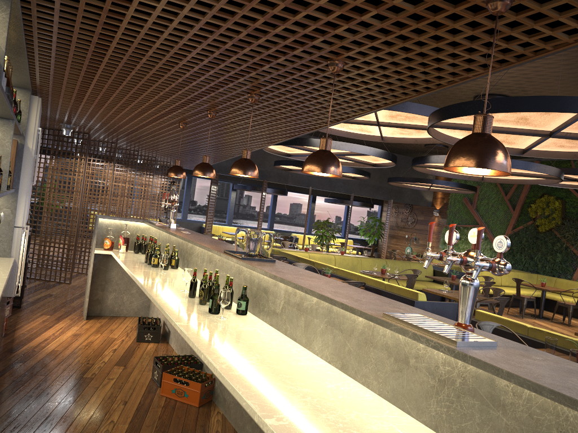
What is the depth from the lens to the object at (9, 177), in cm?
436.8
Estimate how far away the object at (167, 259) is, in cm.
571.8
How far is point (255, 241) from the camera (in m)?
3.782
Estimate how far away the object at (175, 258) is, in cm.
590.4
